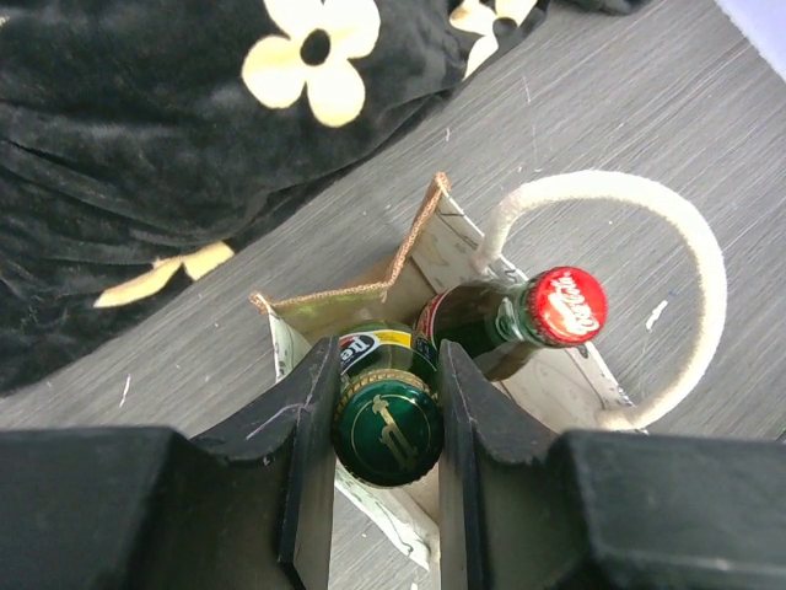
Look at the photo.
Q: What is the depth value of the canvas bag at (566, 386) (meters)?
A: It's about 0.303 meters away.
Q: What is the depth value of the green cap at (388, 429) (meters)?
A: It's about 0.106 meters away.
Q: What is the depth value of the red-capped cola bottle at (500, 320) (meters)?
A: It's about 0.193 meters away.
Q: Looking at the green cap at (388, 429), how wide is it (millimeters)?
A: My estimate is 19 millimeters.
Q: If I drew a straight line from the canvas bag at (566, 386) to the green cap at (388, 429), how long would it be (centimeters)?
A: Best guess: 22.8 centimeters.
